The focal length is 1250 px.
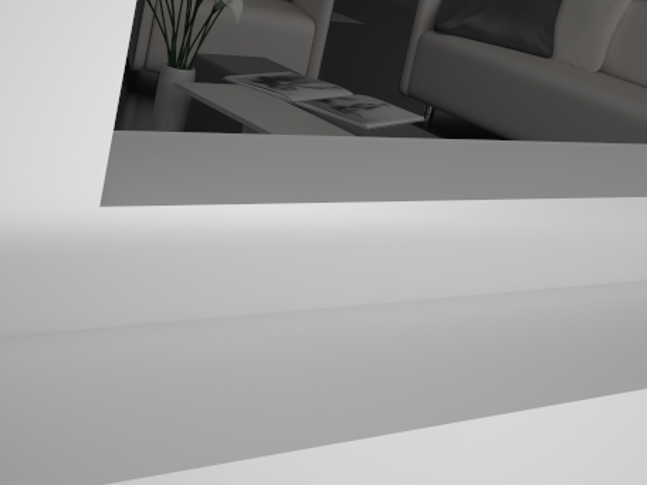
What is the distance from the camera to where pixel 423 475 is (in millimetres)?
1287

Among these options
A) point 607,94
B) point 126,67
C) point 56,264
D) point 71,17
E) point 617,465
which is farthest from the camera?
point 126,67

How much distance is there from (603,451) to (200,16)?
146 inches

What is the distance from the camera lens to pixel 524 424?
136 cm

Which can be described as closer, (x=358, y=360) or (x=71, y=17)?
(x=71, y=17)

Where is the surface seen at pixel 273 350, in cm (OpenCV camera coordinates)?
(-2, 5, 61)

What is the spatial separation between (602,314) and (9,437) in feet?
1.29

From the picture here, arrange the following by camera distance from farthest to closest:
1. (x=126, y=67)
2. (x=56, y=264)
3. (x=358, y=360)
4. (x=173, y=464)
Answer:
1. (x=126, y=67)
2. (x=358, y=360)
3. (x=56, y=264)
4. (x=173, y=464)

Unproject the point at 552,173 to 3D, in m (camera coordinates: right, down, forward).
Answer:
(0.15, -0.05, 0.82)

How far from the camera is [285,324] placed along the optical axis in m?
0.64

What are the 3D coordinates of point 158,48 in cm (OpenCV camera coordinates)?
(-66, -77, 493)

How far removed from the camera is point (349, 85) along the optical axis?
19.3 feet

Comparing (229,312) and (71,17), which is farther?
(229,312)

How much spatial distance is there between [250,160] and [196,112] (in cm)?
354

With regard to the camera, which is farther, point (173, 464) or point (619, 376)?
point (619, 376)

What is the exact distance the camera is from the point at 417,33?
5.51 m

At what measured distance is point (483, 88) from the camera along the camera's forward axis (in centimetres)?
521

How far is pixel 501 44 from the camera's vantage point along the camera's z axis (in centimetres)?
543

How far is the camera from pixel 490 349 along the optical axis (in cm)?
67

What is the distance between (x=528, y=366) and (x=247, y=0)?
465 centimetres

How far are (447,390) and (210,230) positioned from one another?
14 cm

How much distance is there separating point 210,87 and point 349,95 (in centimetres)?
49

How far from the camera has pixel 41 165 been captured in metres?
0.54
